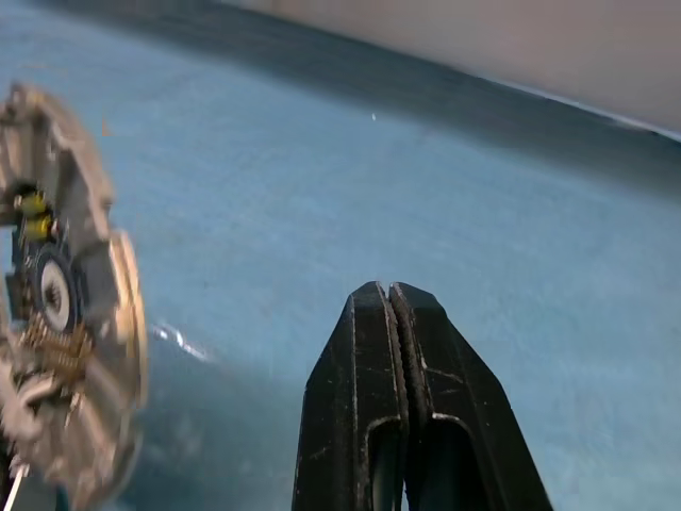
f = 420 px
> What distance is the lid at pixel 60,318 from the camera at?
10.1 cm
> Compute the depth of the spot at pixel 619,492 in camera coordinates.
16.3 cm
> How far off is the lid at pixel 60,318 from the spot at pixel 73,397?
1.9 cm
> From this vantage point, how far off is the spot at pixel 591,282?
24.5 cm
> Along the viewing direction, how far away is the spot at pixel 73,397?
9.6 cm
> Which one is closer up, the spot at pixel 158,142 or the spot at pixel 516,279?
the spot at pixel 516,279
> The spot at pixel 98,223 is less than 6 cm from camera, true?
nope
> In this picture, how far from the camera is the spot at pixel 496,318?
21.8 cm
